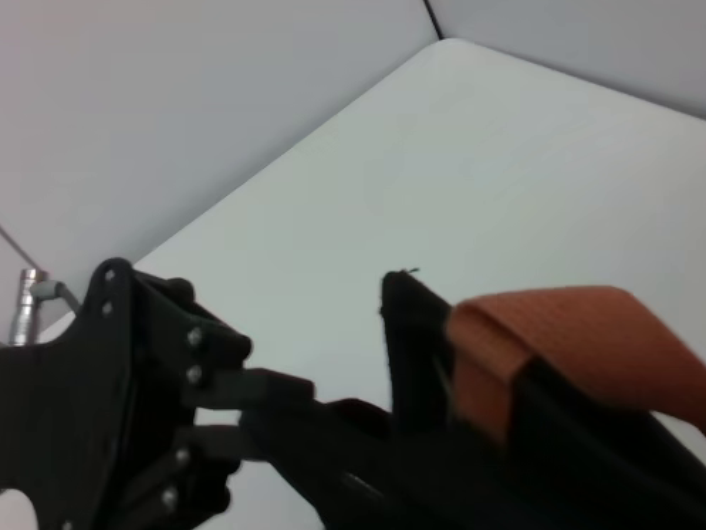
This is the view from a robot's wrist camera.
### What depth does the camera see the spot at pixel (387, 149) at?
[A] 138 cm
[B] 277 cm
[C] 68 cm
C

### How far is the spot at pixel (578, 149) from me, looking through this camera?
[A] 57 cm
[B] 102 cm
A

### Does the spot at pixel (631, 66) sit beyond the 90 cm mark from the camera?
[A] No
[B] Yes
A

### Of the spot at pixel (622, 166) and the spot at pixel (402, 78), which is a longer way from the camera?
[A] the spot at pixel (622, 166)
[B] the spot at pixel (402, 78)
B

